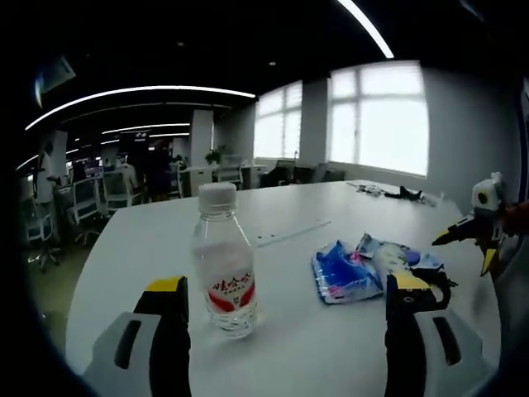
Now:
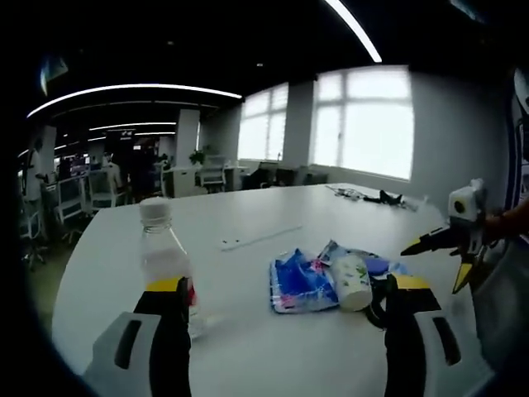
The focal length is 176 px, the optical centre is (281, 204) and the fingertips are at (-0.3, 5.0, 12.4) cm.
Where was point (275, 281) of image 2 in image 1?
[320, 273]
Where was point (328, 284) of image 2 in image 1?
[370, 275]
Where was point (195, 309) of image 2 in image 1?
[253, 304]
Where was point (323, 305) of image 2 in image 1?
[370, 293]
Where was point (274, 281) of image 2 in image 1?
[319, 273]
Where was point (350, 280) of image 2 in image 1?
[394, 267]
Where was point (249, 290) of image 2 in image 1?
[294, 283]
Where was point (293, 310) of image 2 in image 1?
[342, 300]
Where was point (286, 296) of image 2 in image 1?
[332, 287]
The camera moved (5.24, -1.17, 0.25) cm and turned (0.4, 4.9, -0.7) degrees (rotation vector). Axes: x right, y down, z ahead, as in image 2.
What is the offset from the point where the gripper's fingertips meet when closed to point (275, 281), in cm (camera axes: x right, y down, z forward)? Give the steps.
In image 1: (320, 273)
Lens distortion: too large to triangulate
Depth: about 29.2 cm
Right of the camera: about -1.1 cm
Down from the camera: about 13.7 cm
Offset = (right, down, depth) - fingertips = (-1.1, 13.7, 29.2) - (-0.3, 5.0, 12.4) = (-0.8, 8.7, 16.8) cm
If I closed now, would that point be between the fingertips? no
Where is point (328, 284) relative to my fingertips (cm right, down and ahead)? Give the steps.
In image 1: (370, 275)
Lens distortion: too large to triangulate
Depth: about 28.9 cm
Right of the camera: about 8.5 cm
Down from the camera: about 14.7 cm
Offset = (right, down, depth) - fingertips = (8.5, 14.7, 28.9) - (-0.3, 5.0, 12.4) = (8.8, 9.7, 16.5) cm
If I closed now, would that point be between the fingertips? no
